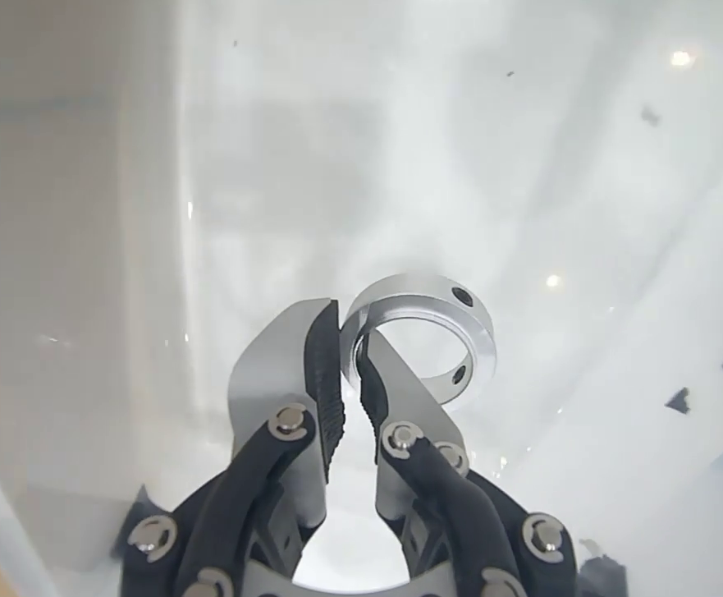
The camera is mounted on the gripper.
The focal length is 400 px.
(1) Depth estimate for the point at (695, 512), please.
Solution: 111 mm
(2) How far from the camera would you say the point at (283, 393) is?
Solution: 95 mm
(3) How far from the camera would you say the point at (45, 107) is?
Solution: 93 mm
(4) Measure the point at (45, 107) to the point at (695, 512), straight line.
Solution: 212 mm
(5) camera to the point at (374, 70) distance pls
Solution: 122 mm
